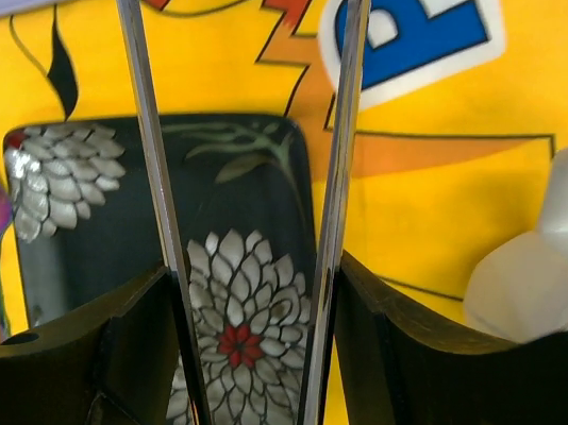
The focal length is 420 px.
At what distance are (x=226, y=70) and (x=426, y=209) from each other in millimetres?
128

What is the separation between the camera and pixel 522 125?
0.19 m

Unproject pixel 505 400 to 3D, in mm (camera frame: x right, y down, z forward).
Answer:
(22, 19, 43)

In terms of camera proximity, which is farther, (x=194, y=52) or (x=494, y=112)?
(x=194, y=52)

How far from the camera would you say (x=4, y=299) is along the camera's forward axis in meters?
0.30

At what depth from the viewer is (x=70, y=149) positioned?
24.3 centimetres

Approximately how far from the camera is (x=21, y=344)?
2.68 inches

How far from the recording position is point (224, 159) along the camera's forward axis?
22.5 centimetres

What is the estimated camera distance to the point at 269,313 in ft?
0.79

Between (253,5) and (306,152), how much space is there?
0.09 m

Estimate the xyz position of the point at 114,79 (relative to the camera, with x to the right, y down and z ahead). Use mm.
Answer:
(-101, -79, 245)

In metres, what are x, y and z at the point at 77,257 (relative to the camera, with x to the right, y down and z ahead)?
(-0.133, 0.029, 0.265)

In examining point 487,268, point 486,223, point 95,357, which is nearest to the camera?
point 95,357

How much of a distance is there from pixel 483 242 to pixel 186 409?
199 millimetres

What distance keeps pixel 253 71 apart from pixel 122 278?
15.1 cm

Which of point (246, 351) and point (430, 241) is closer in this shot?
point (430, 241)

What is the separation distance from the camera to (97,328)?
7.9 centimetres

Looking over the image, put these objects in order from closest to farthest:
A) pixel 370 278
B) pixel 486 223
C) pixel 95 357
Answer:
pixel 95 357 < pixel 370 278 < pixel 486 223

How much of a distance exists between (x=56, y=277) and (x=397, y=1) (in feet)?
0.84

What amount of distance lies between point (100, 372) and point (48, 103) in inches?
9.53

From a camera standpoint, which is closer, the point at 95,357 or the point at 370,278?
the point at 95,357

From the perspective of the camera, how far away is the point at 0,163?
0.901 feet

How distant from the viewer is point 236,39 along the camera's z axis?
22.2 cm
